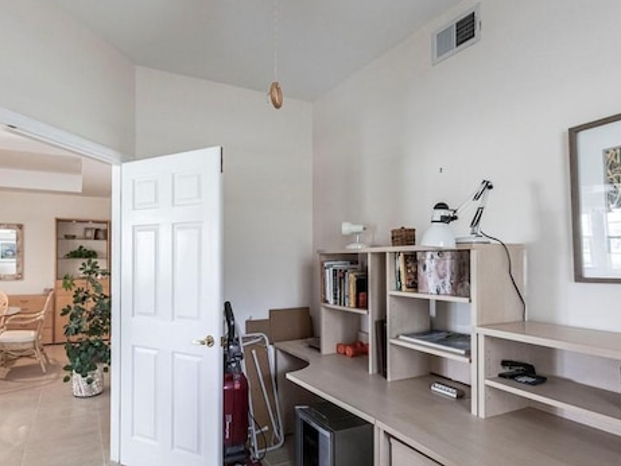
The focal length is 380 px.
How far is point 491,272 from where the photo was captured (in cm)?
177

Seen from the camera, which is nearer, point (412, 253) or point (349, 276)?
point (412, 253)

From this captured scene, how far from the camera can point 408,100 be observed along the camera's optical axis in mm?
2560

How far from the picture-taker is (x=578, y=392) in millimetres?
1551

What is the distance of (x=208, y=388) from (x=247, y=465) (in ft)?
2.34

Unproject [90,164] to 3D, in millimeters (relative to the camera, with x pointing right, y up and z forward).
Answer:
(-2537, 783, 4126)

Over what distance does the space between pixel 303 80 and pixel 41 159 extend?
3713 mm

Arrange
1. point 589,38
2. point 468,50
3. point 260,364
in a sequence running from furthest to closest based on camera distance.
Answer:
point 260,364 → point 468,50 → point 589,38

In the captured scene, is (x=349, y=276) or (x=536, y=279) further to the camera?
(x=349, y=276)

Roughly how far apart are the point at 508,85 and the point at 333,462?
86.8 inches

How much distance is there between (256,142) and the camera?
3253mm

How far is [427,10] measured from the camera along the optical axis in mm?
2309

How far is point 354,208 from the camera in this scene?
299 cm

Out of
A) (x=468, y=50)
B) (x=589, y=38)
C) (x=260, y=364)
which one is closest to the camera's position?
(x=589, y=38)

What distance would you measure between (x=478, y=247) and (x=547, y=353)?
56 centimetres

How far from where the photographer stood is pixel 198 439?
221cm

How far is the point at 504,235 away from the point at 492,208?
0.15 metres

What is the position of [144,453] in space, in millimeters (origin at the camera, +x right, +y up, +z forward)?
(-1107, -1470, 2357)

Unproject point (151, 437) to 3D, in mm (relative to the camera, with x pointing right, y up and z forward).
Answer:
(-1056, -1354, 2352)

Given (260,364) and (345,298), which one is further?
(260,364)

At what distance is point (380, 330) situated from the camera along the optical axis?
7.29ft

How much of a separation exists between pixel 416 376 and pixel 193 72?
2623 millimetres

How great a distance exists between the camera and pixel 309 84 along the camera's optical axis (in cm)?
317
